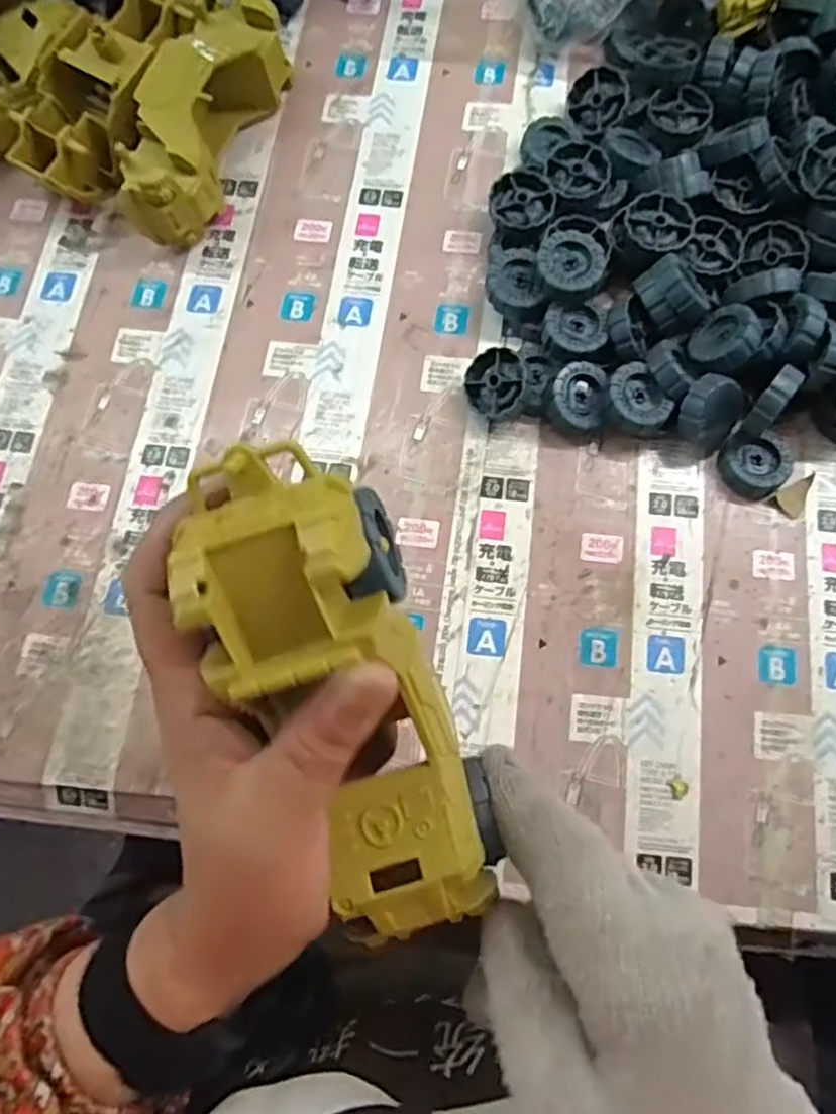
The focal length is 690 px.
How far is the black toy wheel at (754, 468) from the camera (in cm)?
38.9
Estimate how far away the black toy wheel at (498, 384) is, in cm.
39.2
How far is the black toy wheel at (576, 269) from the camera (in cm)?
39.1
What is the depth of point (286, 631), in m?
0.196
